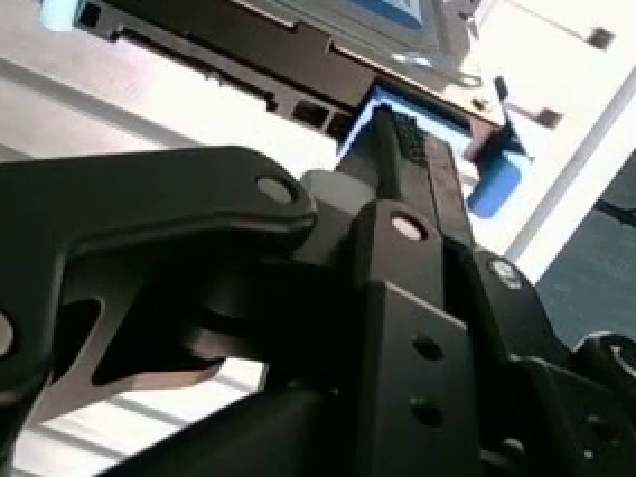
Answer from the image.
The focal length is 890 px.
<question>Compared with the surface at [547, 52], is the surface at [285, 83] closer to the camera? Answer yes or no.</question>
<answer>yes</answer>
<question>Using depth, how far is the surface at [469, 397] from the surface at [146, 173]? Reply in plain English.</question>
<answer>Just about 4.5 cm.</answer>
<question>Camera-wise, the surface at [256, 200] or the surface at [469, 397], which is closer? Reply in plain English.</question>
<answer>The surface at [469, 397], I think.</answer>
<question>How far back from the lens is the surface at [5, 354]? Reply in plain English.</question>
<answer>The depth is 7.3 cm.</answer>
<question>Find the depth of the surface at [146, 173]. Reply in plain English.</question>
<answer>That's 10.4 cm.</answer>
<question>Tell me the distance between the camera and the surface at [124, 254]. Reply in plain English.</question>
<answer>9.3 cm.</answer>
